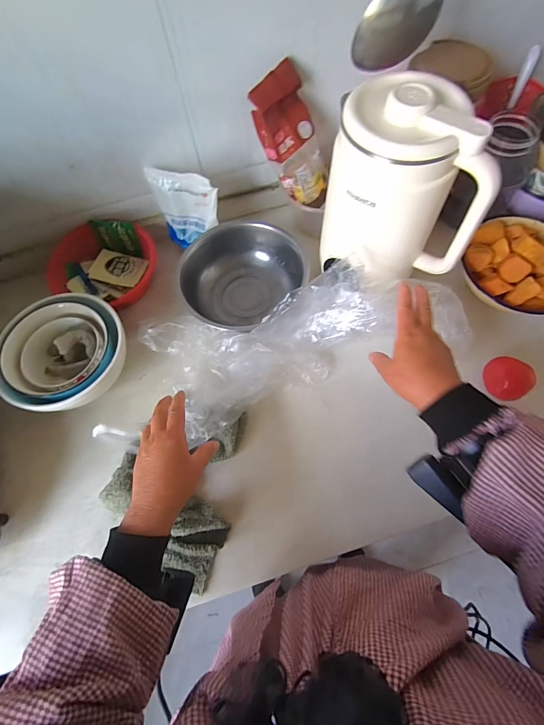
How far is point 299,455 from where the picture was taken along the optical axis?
1.604 feet

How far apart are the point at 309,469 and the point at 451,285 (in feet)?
1.179

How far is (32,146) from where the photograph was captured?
0.474m

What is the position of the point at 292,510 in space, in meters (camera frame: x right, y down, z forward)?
(0.027, 0.197, 0.467)

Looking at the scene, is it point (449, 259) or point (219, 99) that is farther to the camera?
point (219, 99)

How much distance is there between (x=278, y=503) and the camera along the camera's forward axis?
468 mm

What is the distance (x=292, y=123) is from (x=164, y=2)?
203 millimetres

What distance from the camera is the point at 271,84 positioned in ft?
1.547

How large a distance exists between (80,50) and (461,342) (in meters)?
0.611

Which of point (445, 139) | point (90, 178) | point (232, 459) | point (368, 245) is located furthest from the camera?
point (90, 178)

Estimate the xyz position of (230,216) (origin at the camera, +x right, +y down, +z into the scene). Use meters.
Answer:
(-0.078, -0.277, 0.666)

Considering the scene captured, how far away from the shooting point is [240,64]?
483 mm

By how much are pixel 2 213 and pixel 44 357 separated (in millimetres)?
235

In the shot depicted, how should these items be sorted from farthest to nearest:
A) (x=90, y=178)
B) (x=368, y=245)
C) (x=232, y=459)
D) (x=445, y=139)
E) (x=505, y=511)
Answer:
(x=90, y=178)
(x=232, y=459)
(x=368, y=245)
(x=445, y=139)
(x=505, y=511)

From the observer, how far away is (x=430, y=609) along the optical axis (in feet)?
1.079

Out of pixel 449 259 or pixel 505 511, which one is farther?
pixel 449 259

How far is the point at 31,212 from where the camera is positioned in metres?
0.544

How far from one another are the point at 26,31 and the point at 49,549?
0.610 meters

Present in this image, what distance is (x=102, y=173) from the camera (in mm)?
543

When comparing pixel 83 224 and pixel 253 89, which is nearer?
pixel 253 89

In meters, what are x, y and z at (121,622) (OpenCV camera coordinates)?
(-0.119, 0.206, 0.279)

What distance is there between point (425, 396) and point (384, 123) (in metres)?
0.279

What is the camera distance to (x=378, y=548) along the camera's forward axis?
108.9 centimetres
